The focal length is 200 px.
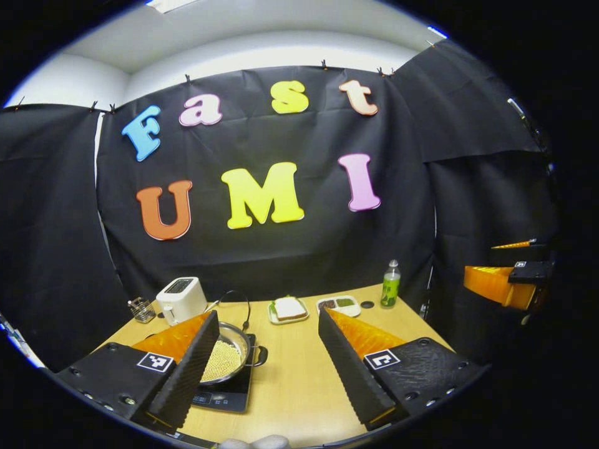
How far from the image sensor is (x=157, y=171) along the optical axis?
0.816 meters

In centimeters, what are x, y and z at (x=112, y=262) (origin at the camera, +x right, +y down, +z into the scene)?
(-103.7, 24.5, 72.8)

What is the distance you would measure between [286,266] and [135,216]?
2.835ft

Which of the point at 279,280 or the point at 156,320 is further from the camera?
the point at 279,280

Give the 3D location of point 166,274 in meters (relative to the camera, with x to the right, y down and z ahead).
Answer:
(-0.691, 0.299, 0.846)

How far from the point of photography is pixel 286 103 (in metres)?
0.895

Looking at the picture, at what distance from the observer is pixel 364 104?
91.9 centimetres

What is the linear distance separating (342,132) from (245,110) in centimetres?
52.7

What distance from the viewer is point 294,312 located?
2.229 ft

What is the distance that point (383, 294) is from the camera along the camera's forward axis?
2.078 ft

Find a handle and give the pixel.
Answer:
(260, 356)

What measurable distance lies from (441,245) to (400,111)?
88.4cm

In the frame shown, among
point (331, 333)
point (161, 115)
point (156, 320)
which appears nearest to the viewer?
point (331, 333)

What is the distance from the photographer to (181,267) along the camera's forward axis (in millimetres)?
864

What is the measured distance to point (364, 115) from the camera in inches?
36.61

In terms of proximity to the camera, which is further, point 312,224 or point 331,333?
point 312,224

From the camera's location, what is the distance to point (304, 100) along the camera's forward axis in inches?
35.71

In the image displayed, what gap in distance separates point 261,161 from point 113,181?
0.884 m
